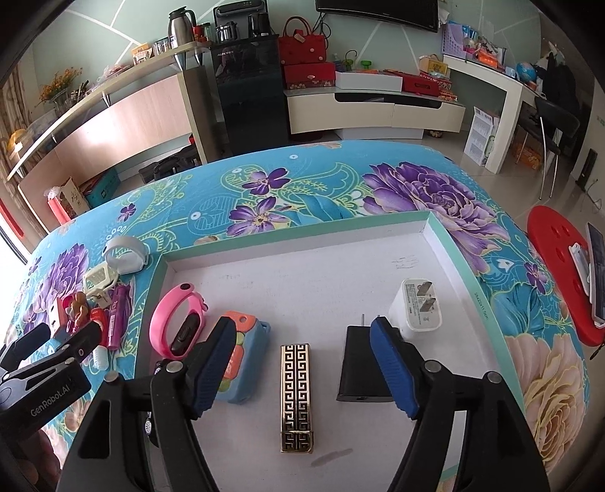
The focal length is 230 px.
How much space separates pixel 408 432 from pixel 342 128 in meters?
1.44

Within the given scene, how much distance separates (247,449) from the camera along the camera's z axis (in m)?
0.12

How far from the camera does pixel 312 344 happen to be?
173 mm

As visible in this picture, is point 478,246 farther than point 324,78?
No

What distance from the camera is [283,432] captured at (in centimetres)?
12.0

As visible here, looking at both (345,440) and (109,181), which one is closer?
(345,440)

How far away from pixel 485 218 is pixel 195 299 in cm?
35.9

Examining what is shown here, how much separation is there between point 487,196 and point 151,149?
70.71 inches

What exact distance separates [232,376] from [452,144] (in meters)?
1.97

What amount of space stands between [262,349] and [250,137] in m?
1.21

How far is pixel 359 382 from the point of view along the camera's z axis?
0.13 meters

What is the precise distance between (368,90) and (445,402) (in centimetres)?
146.9

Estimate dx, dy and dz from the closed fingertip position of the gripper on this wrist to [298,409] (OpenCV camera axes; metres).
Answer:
(-0.003, 0.061, 0.001)

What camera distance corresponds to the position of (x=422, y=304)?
13.3 cm

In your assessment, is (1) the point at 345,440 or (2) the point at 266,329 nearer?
(1) the point at 345,440

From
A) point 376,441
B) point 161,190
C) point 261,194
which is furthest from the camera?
point 161,190

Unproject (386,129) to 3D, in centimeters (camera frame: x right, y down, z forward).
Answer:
(55.4, -84.9, 126.3)

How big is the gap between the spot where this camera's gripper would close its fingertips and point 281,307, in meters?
0.07

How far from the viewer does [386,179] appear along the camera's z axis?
29.6cm

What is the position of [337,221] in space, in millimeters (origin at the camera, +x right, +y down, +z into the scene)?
(34, -36, 216)

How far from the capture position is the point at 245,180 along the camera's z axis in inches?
12.49

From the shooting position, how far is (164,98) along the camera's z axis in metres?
0.90

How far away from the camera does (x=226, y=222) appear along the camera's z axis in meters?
0.27

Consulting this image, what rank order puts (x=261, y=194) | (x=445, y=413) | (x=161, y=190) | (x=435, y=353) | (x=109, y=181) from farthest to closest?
1. (x=109, y=181)
2. (x=161, y=190)
3. (x=261, y=194)
4. (x=435, y=353)
5. (x=445, y=413)

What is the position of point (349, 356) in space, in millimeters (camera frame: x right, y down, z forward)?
(31, 62, 139)

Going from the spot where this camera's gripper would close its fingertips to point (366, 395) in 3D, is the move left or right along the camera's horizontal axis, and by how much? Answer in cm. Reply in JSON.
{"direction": "right", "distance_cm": 3.9}

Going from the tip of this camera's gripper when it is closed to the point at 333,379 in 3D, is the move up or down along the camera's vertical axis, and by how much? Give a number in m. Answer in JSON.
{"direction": "down", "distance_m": 0.051}
